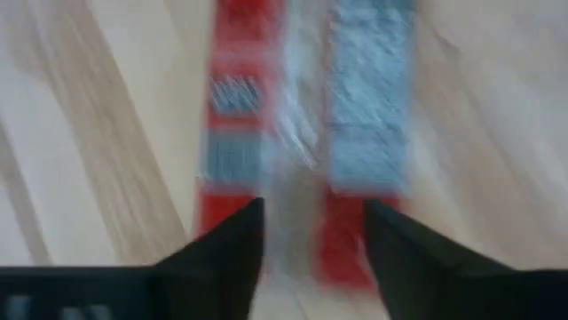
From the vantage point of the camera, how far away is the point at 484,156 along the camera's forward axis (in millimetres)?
115

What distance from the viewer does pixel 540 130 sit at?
111mm

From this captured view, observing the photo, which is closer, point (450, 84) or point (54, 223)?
point (450, 84)

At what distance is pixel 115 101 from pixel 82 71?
0.030m

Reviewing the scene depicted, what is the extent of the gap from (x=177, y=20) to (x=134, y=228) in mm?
118

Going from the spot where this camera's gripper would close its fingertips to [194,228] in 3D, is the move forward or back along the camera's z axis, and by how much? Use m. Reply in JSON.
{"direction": "forward", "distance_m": 0.034}

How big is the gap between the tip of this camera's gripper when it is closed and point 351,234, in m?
0.023

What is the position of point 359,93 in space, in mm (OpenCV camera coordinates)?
(33, -30, 126)

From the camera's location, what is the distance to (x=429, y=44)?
123 millimetres

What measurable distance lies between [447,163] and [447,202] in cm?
1.6

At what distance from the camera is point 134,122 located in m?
0.158

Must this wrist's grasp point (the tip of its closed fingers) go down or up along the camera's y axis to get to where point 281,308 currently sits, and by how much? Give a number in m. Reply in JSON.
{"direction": "down", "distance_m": 0.049}

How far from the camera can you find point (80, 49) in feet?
0.570

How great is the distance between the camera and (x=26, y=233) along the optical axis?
16.5 cm

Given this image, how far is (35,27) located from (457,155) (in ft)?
0.834

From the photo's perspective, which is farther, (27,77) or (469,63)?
(27,77)

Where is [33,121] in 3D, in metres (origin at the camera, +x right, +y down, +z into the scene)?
(-0.153, -0.024, 0.173)

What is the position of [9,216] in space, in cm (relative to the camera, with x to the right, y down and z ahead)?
(-16.4, 3.3, 16.9)

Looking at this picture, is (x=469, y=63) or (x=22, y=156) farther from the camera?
(x=22, y=156)

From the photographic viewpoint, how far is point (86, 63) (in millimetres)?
168

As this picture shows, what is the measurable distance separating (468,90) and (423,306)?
0.301 feet

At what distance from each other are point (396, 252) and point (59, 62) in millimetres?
214

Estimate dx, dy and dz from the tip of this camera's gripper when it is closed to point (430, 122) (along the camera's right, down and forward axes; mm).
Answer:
(50, -35, 10)

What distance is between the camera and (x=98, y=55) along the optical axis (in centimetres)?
16.7

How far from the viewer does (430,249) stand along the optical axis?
0.066 meters
